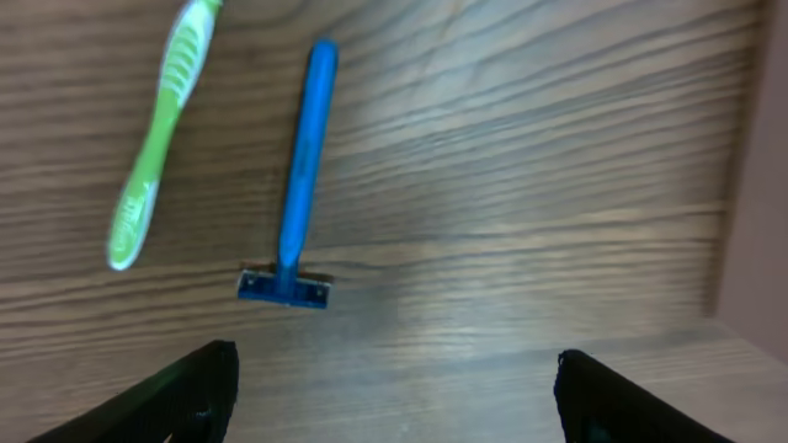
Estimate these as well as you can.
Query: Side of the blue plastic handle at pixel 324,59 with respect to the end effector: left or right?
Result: Left
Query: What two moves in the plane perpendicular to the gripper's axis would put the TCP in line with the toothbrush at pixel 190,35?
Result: 0.076 m left, then 0.070 m up
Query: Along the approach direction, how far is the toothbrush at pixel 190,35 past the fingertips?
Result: 0.093 m
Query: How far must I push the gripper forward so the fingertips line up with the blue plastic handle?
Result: 0.097 m
